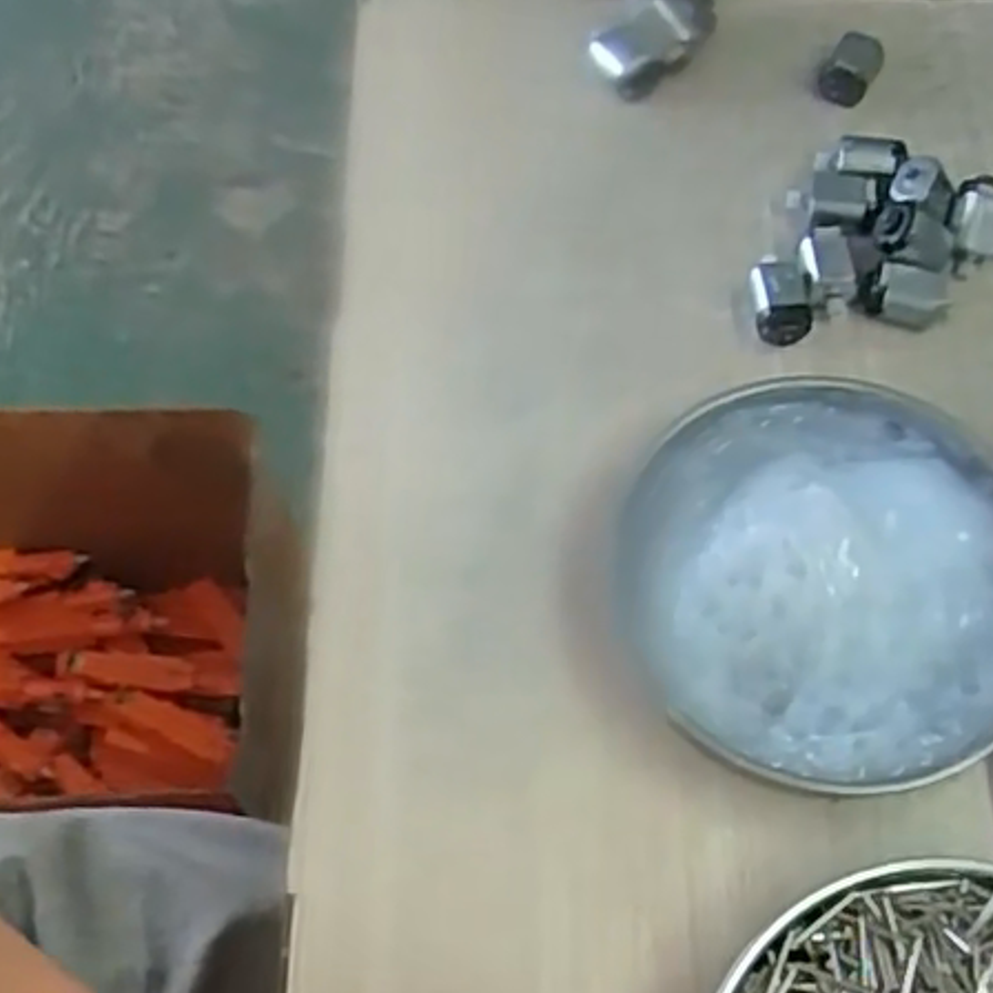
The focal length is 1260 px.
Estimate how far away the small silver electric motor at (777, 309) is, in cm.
43.6
